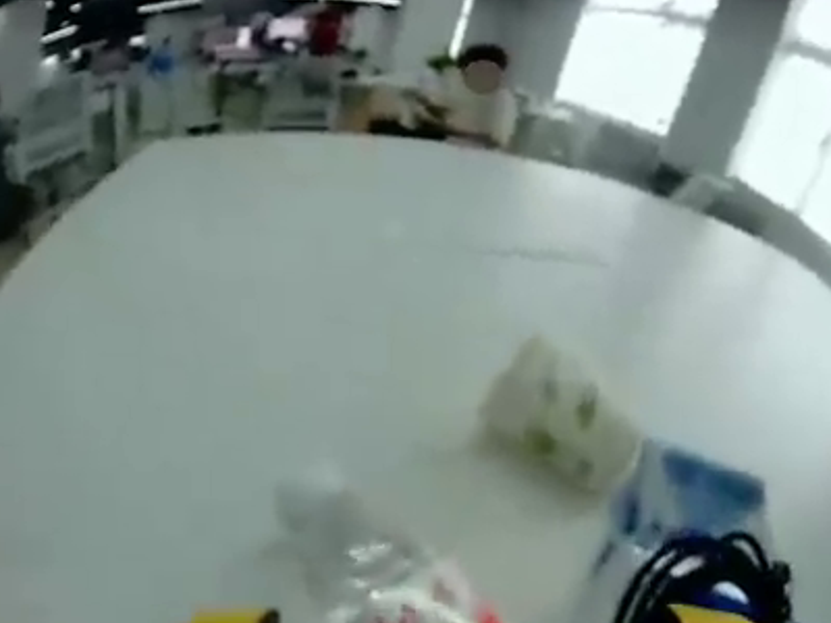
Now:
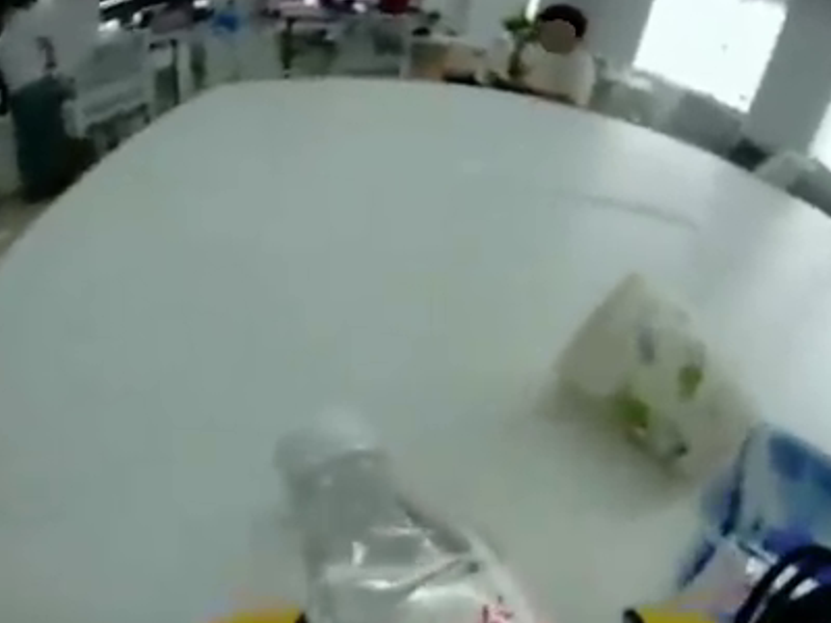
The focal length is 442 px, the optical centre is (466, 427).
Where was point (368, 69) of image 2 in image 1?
[298, 112]
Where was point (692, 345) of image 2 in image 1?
[585, 387]
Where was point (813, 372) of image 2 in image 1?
[719, 389]
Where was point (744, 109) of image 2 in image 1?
[663, 132]
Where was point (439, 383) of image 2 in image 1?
[385, 432]
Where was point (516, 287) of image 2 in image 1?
[443, 344]
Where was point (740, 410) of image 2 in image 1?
[630, 434]
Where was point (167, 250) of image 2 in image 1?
[136, 318]
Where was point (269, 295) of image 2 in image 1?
[235, 363]
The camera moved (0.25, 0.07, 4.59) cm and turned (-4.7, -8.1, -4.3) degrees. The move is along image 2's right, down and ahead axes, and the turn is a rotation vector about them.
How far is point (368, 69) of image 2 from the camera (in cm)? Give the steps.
Same point in image 1: (298, 112)
Lens distortion: too large to triangulate
Depth by eye ≈ 207.3 cm
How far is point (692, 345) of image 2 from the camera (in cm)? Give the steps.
Same point in image 1: (585, 387)
Lens distortion: too large to triangulate
Depth by eye ≈ 15.9 cm
